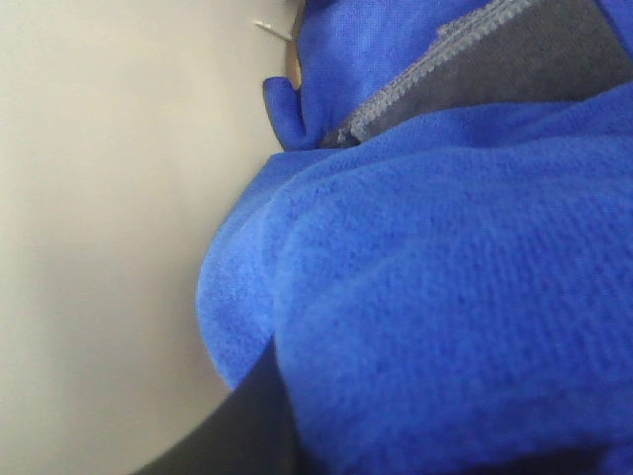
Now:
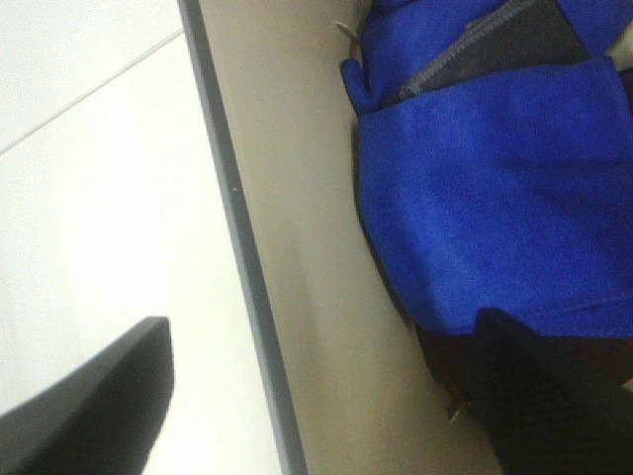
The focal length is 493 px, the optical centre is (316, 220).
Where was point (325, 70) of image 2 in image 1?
[227, 101]
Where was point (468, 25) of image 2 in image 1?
[441, 29]
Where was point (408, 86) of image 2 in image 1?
[351, 126]
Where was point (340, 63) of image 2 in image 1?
[262, 82]
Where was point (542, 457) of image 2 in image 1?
on the gripper
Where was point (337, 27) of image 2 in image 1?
[258, 27]
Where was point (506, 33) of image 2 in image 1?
[503, 44]
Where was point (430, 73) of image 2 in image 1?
[382, 108]
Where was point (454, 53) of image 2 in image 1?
[418, 77]
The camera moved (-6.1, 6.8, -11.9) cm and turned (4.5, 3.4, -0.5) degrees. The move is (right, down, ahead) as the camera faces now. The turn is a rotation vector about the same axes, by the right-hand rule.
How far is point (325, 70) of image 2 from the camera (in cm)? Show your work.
Same point in image 1: (227, 101)
Lens distortion: small
Without the rotation = (227, 101) rotated by (-4.5, -3.4, 0.5) degrees = (199, 139)
Parallax in x = 199 - 325 = -126 px
Pixels from centre = 199 - 316 = -117 px
Depth = (focal length * move right - pixels from centre * move ahead) / parallax = (493 * (-6.1) - (-117) * (-11.9)) / (-126) = (-3007.3 - 1392.3) / (-126) = -4399.6 / (-126) = 34.9 cm
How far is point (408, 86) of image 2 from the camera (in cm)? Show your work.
Same point in image 1: (351, 126)
Lens distortion: small
Without the rotation = (351, 126) rotated by (-4.5, -3.4, 0.5) degrees = (322, 166)
Parallax in x = 322 - 408 = -86 px
Pixels from centre = 322 - 316 = 6 px
Depth = (focal length * move right - pixels from centre * move ahead) / parallax = (493 * (-6.1) - 6 * (-11.9)) / (-86) = (-3007.3 - (-71.4)) / (-86) = -2935.9 / (-86) = 34.1 cm
